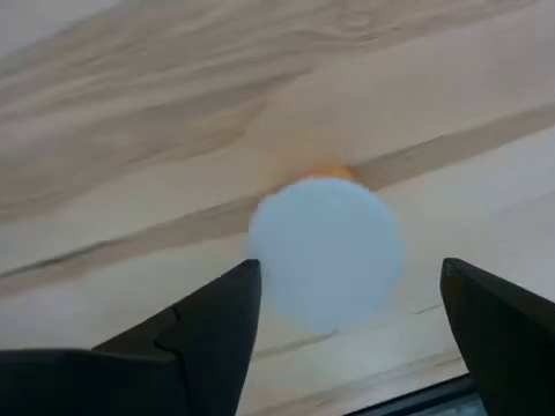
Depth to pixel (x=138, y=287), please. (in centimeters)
18.3 cm

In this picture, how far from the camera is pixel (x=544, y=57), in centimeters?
15.4 cm

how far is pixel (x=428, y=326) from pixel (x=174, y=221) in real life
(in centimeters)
14.2 cm

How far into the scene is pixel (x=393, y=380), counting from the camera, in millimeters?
205 mm

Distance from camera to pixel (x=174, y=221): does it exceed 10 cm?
yes

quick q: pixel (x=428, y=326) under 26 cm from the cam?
yes

